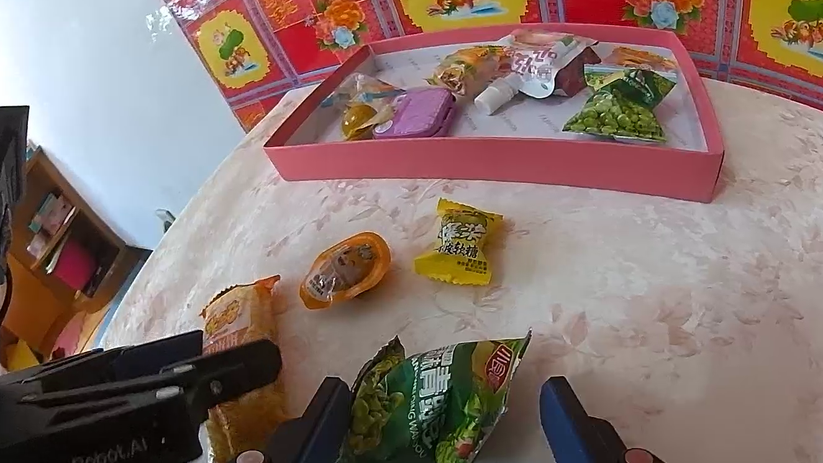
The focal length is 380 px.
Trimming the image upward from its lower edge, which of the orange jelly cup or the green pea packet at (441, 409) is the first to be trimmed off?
The green pea packet
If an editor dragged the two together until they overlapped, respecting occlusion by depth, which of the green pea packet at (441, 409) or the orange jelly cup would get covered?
The orange jelly cup
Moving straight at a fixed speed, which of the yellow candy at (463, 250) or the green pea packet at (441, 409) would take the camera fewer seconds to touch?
The green pea packet
